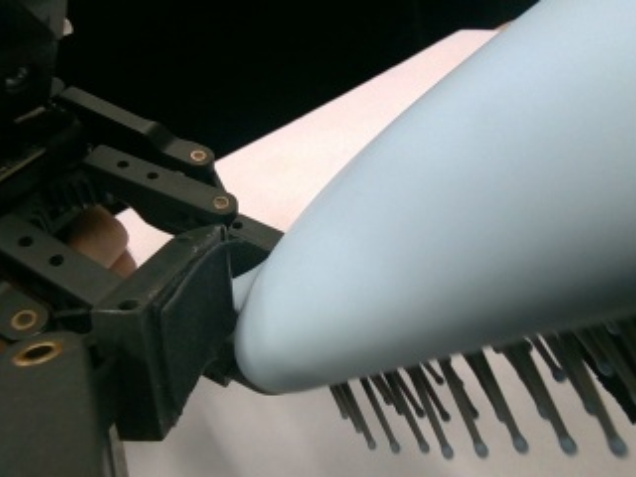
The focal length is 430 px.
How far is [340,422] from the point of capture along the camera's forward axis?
182 mm

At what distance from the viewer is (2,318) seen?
8.8 centimetres

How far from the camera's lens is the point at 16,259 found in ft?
0.305

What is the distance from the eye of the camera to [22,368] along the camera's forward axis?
7.5cm

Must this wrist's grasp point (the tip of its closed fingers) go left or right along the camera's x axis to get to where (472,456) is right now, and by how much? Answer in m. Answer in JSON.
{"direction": "right", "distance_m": 0.038}

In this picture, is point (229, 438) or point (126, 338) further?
point (229, 438)

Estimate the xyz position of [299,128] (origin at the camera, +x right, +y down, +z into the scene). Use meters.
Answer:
(-0.019, -0.115, 0.455)

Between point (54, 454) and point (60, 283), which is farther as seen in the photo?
point (60, 283)

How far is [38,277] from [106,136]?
60 mm

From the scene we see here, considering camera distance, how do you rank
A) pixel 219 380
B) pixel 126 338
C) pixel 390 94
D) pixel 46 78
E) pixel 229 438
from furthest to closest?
pixel 390 94 → pixel 229 438 → pixel 46 78 → pixel 219 380 → pixel 126 338

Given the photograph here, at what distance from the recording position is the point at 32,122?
118mm

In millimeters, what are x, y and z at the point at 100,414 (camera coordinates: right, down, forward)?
(-32, 26, 66)

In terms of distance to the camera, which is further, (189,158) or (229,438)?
(229,438)

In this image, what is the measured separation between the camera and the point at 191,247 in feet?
0.329

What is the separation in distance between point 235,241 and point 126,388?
4.3 cm

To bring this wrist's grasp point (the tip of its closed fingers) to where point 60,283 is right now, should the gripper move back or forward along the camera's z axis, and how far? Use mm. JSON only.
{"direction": "back", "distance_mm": 21}

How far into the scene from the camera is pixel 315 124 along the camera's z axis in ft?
1.480

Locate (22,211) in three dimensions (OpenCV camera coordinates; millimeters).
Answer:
(-69, -6, 107)

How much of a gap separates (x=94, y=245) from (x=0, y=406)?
0.326 ft

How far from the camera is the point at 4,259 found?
0.094 meters

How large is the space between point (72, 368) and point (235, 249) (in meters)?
0.048

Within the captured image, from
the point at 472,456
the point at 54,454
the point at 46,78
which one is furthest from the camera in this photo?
the point at 472,456

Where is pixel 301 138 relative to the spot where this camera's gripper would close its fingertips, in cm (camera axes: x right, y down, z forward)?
(-3.4, -10.7, 32.4)

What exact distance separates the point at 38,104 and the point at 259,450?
0.150 m

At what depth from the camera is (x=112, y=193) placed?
131 mm

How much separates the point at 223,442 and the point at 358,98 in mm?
374

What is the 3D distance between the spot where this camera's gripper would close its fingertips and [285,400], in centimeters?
11.7
